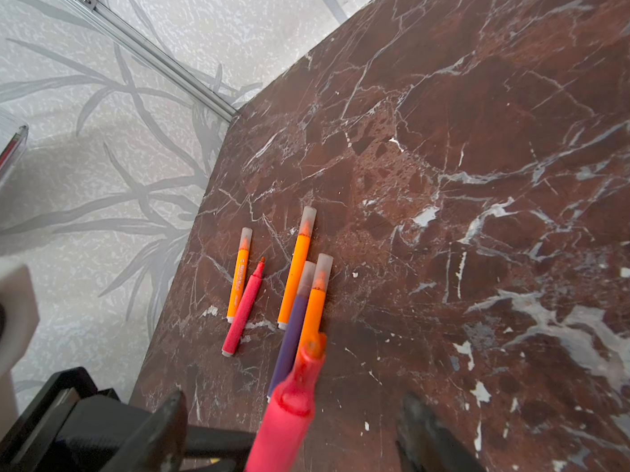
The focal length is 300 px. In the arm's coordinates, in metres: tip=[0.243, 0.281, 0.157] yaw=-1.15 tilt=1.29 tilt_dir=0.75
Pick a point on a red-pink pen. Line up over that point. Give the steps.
Red-pink pen: pixel (288, 415)
Where the gripper would land: (287, 406)
Error right in the picture ≈ -0.001 m
Error up in the picture ≈ -0.003 m
Picture right, in the arm's axes = (cos(yaw), sin(yaw)) = (cos(-1.15), sin(-1.15)) = (0.408, -0.913)
Picture up, in the arm's axes = (-sin(yaw), cos(yaw)) = (0.913, 0.408)
Move = error right × picture right + error up × picture up = -0.001 × (0.408, -0.913) + (-0.003) × (0.913, 0.408) = (-0.003, 0.000) m
New position = tip + move = (0.243, 0.281) + (-0.003, 0.000) = (0.240, 0.281) m
Length of the move = √((-0.003)² + 0.000²) = 0.003 m
Lined up to begin with (within 0.02 m)? 0.003 < 0.02, so yes
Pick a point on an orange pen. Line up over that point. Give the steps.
Orange pen: pixel (306, 225)
Where the gripper would land: (287, 406)
Error right in the picture ≈ -0.106 m (measured in the arm's xy plane; from this camera angle, the point appears right of the landing spot)
Error up in the picture ≈ 0.206 m
Picture right, in the arm's axes = (cos(yaw), sin(yaw)) = (cos(-1.15), sin(-1.15)) = (0.408, -0.913)
Picture up, in the arm's axes = (-sin(yaw), cos(yaw)) = (0.913, 0.408)
Move = error right × picture right + error up × picture up = -0.106 × (0.408, -0.913) + 0.206 × (0.913, 0.408) = (0.145, 0.181) m
New position = tip + move = (0.243, 0.281) + (0.145, 0.181) = (0.388, 0.462) m
Length of the move = √(0.145² + 0.181²) = 0.232 m
Lined up to begin with (within 0.02 m)? 0.232 ≥ 0.02, so no
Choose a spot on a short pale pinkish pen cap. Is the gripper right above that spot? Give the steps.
Short pale pinkish pen cap: pixel (324, 260)
Where the gripper would land: (287, 406)
Error right in the picture ≈ -0.085 m (measured in the arm's xy plane; from this camera angle, the point appears right of the landing spot)
Error up in the picture ≈ 0.151 m
Picture right, in the arm's axes = (cos(yaw), sin(yaw)) = (cos(-1.15), sin(-1.15)) = (0.408, -0.913)
Picture up, in the arm's axes = (-sin(yaw), cos(yaw)) = (0.913, 0.408)
Move = error right × picture right + error up × picture up = -0.085 × (0.408, -0.913) + 0.151 × (0.913, 0.408) = (0.103, 0.139) m
New position = tip + move = (0.243, 0.281) + (0.103, 0.139) = (0.346, 0.420) m
Length of the move = √(0.103² + 0.139²) = 0.173 m
Lined up (within 0.02 m)? 0.173 ≥ 0.02, so no
